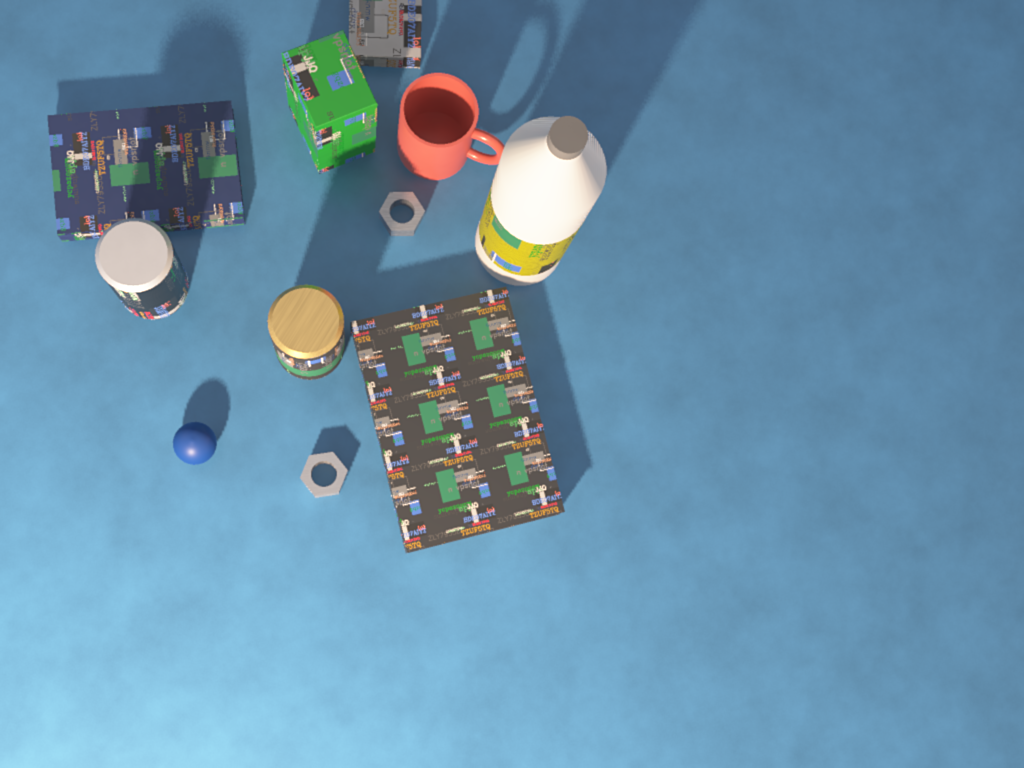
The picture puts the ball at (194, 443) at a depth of 1.2 meters.
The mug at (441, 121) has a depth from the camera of 1.3 meters.
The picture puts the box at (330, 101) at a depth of 1.2 meters.
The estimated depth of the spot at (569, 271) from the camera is 1.3 meters.
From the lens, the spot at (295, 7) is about 1.3 meters away.
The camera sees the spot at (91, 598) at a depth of 1.2 meters.
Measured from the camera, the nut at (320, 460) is 1.2 meters away.
